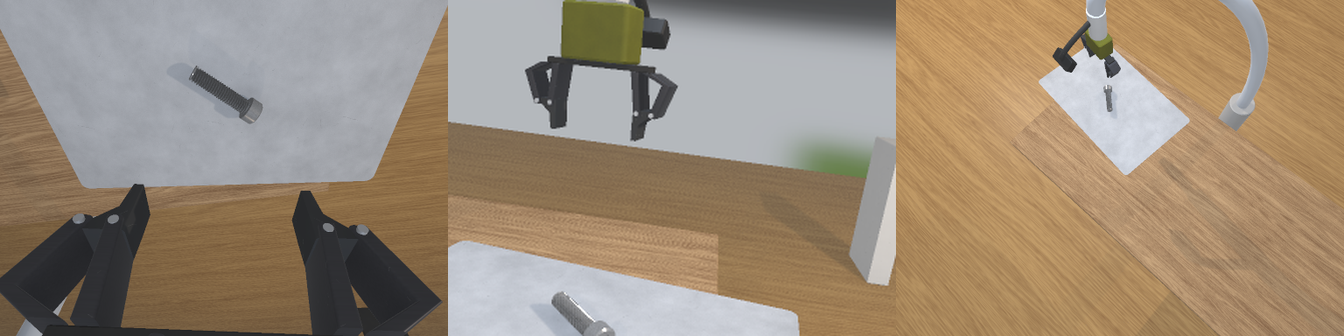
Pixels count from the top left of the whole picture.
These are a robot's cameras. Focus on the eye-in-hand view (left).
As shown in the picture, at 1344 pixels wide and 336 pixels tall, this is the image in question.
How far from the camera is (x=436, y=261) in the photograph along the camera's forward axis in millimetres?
1875

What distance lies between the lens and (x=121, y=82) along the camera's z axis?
1.034 feet

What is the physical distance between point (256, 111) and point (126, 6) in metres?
0.186

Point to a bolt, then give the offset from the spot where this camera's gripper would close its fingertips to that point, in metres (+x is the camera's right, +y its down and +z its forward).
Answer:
[227, 95], offset (0.006, -0.109, 0.165)

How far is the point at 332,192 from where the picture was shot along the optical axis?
1.443 meters

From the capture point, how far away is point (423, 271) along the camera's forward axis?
1.966 meters

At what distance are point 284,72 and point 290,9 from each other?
0.066 meters

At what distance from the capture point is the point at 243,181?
1.367 feet

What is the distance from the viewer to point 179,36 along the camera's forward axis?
28.2 cm

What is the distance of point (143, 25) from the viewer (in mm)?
276

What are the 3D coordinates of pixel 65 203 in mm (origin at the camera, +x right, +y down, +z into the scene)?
(-294, 66, 451)

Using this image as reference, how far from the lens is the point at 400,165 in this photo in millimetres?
1320

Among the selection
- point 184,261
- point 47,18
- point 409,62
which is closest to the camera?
point 47,18

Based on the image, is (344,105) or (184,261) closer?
(344,105)

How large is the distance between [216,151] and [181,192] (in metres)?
0.107

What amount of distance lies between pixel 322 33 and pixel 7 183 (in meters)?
0.539

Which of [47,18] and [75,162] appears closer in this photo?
[47,18]

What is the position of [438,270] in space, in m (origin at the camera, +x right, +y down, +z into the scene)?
(1.725, 0.826, 1.958)
